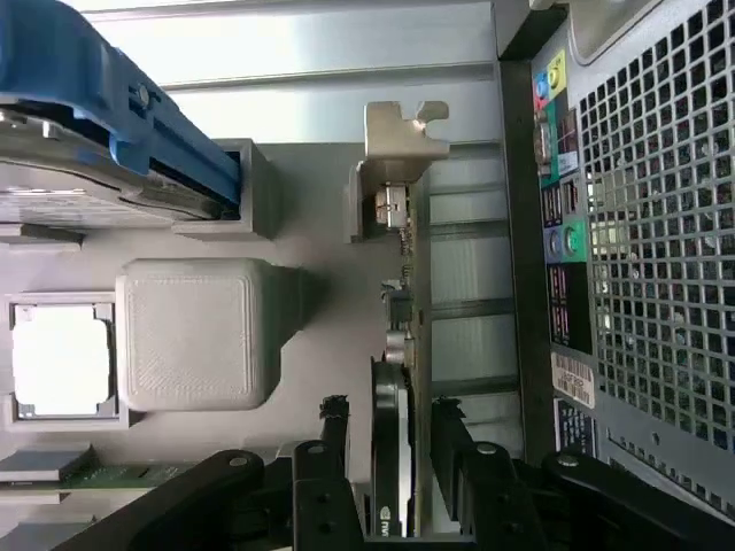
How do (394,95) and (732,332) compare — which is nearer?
(732,332)

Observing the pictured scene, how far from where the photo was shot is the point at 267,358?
0.279 ft

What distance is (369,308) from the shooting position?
0.732ft

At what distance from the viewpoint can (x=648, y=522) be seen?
79mm

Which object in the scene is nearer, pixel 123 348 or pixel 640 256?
pixel 123 348

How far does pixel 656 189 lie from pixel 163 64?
225mm

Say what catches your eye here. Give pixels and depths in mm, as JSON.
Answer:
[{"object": "grey plastic tray", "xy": [198, 333], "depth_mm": 82}, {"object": "silver metal bracket", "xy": [401, 144], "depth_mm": 102}, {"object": "glossy black cooler", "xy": [392, 458], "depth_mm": 148}, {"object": "gpu", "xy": [401, 333], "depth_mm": 153}]

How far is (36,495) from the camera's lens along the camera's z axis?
0.642 feet

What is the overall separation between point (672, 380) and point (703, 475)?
26 millimetres

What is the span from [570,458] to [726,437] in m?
0.046

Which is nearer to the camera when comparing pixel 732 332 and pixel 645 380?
pixel 732 332

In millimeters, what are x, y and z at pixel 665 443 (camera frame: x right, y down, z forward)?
(91, 50, 136)

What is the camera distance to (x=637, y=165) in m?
0.140

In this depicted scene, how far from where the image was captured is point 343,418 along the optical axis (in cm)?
13.3

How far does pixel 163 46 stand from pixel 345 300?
0.157m

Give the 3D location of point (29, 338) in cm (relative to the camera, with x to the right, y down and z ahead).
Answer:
(-15.4, 2.6, 20.4)

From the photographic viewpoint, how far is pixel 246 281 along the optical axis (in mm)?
82

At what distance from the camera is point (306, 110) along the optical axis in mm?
226
